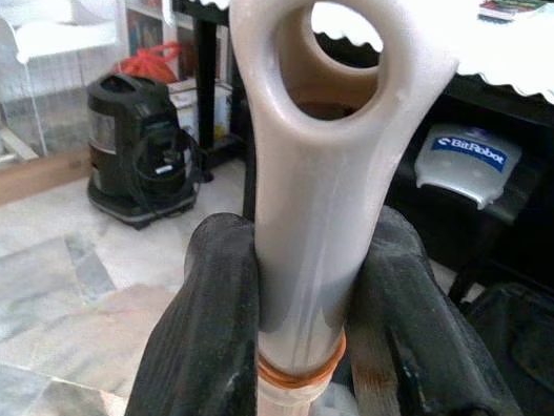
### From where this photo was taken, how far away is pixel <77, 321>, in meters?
1.004 m.

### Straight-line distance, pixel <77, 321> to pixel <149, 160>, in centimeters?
45.8 cm.

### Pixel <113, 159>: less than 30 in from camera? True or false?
False.

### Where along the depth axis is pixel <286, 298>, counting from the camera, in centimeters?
8.1 cm.

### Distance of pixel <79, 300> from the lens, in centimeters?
105.3 cm.

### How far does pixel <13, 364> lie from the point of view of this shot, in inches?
35.5 in.

